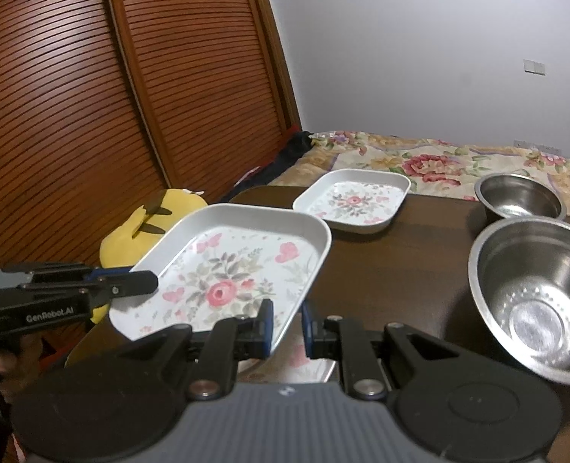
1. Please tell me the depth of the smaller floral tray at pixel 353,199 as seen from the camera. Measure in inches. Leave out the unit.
16.3
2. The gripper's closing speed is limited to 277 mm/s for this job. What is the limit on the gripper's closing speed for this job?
The gripper's closing speed is limited to 277 mm/s.
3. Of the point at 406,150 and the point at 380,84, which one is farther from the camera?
point at 380,84
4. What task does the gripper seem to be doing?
Moving a tray
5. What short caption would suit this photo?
Gripper with tray above table
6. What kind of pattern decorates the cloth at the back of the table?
Floral
